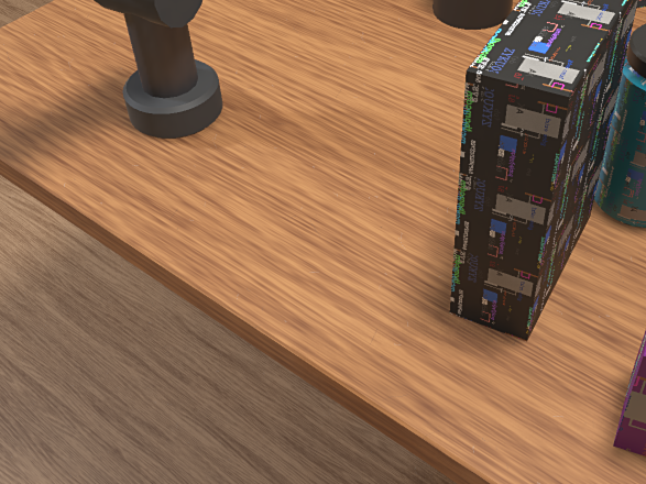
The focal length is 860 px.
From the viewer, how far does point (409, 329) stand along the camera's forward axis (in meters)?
0.628

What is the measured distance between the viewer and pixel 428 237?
69.5cm

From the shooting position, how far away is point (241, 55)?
0.902m

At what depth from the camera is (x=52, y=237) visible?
1.614m

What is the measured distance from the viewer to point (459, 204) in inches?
21.99

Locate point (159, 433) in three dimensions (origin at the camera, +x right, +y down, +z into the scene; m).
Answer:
(-0.246, 0.288, 1.291)

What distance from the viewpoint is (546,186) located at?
513 millimetres

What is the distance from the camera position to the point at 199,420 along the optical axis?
1.303 meters

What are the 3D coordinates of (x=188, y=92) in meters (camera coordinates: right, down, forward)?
(-0.123, -0.136, 0.798)

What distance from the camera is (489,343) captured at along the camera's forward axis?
0.614 metres

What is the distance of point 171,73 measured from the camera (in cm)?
77.7

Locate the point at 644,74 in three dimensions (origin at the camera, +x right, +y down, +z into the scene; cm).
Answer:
(22.4, -11.7, 60.1)
